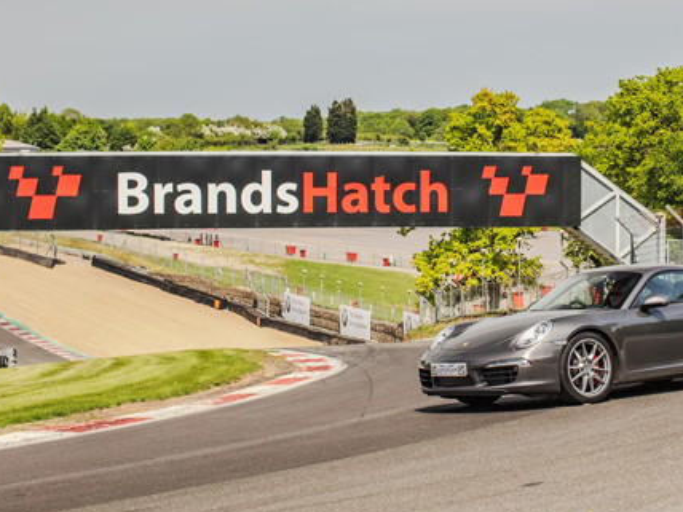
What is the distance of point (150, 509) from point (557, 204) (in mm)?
26389

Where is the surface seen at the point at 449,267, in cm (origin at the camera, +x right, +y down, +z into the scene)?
(529, 55, 5667)

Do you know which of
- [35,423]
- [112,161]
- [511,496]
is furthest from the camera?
[112,161]

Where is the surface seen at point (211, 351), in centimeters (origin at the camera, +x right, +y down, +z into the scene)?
(-290, 214, 2597)

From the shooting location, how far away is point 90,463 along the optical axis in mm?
9779

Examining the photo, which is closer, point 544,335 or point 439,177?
point 544,335

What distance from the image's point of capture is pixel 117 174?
1254 inches

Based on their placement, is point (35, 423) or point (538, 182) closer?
point (35, 423)

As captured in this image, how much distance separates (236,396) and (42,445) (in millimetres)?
5013

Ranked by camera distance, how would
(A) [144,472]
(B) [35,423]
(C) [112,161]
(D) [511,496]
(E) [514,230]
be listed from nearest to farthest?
(D) [511,496] → (A) [144,472] → (B) [35,423] → (C) [112,161] → (E) [514,230]

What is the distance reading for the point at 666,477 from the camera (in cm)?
732

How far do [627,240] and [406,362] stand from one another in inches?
555

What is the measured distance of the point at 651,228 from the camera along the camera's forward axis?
102ft

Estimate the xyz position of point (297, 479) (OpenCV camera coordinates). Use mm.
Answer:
(-306, 1562, 8109)

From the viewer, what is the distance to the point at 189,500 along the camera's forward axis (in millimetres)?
7628

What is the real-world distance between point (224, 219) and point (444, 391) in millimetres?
21263

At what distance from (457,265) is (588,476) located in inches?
1940

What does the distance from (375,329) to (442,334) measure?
137 feet

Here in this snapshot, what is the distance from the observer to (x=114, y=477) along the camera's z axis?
348 inches

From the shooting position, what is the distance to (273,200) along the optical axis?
32.1 meters

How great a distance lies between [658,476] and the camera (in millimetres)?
7379

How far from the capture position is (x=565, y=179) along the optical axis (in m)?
32.6

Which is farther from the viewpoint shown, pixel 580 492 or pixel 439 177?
pixel 439 177
